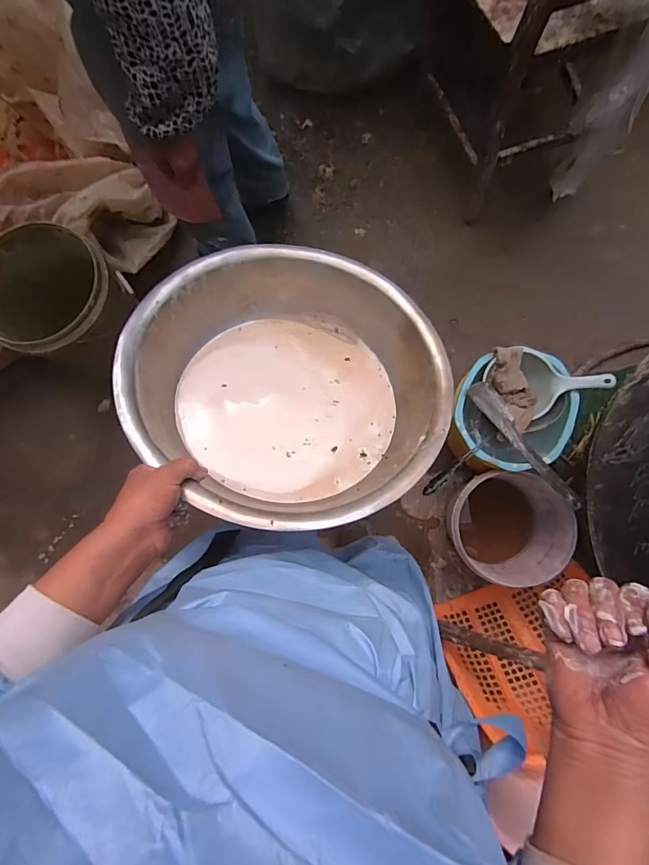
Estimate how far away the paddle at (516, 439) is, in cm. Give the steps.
Endpoints: (474, 385), (580, 506)
Physical size: about 34.8 cm
Apparent size = sqrt((580 - 474)^2 + (506 - 385)^2) = 161 px
Focal length: about 430 px
Distance from the camera = focal length * physical size / apparent size = 430 * 34.8 / 161 = 92.9 cm
